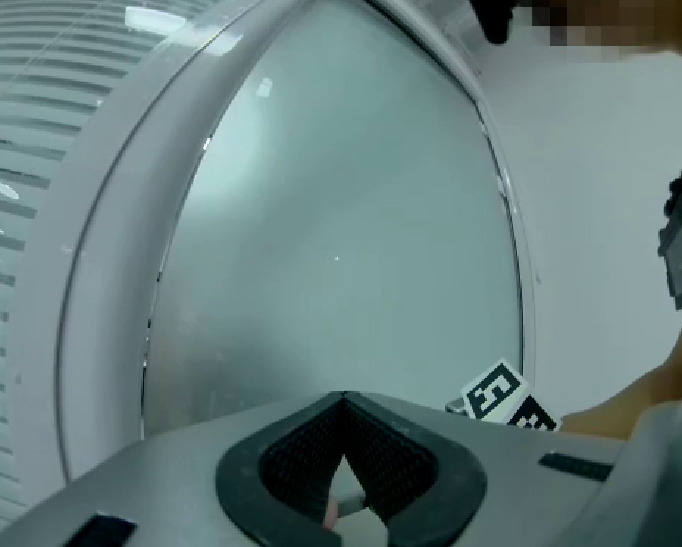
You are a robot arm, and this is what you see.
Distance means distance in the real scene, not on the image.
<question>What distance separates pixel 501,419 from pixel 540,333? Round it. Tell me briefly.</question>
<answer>74 centimeters or so.</answer>
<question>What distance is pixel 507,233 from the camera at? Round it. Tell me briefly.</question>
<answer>Roughly 68 centimeters from the viewpoint.</answer>
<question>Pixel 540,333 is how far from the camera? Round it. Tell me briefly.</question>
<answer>Approximately 62 centimeters.</answer>
